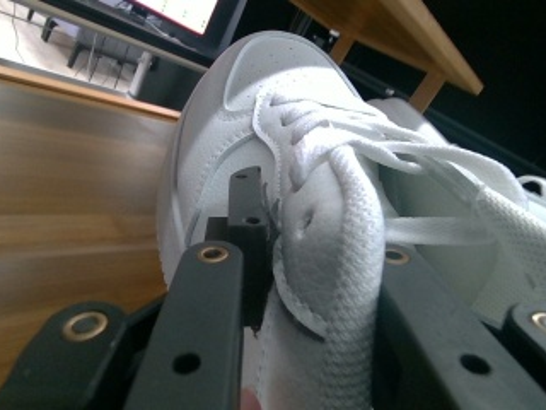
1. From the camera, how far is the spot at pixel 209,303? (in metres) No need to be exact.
0.06 metres
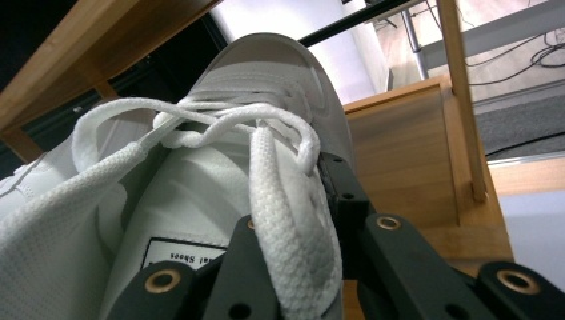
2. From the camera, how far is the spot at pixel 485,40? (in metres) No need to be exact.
1.49 metres
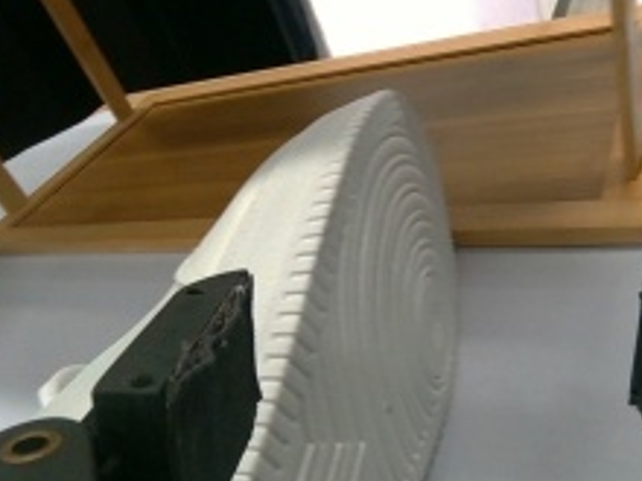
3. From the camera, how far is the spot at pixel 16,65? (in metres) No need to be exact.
1.46 metres
